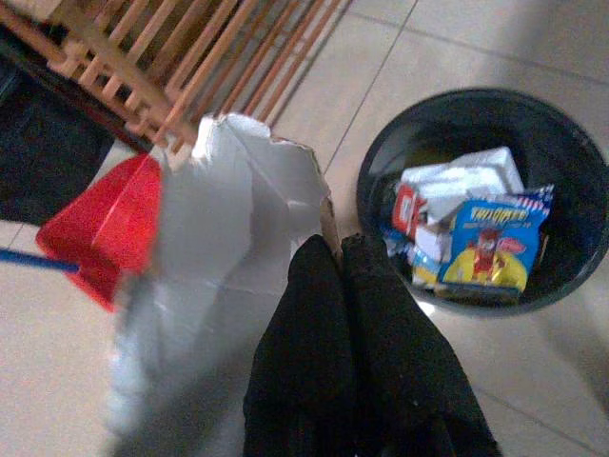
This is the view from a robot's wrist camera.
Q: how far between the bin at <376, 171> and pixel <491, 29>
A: Pixel <491, 29> lies at a distance from the bin at <376, 171> of about 400mm.
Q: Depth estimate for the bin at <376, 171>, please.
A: The image puts the bin at <376, 171> at a depth of 537mm.
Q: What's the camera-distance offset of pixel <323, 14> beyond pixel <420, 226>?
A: Relative to pixel <420, 226>, pixel <323, 14> is further back by 219mm.
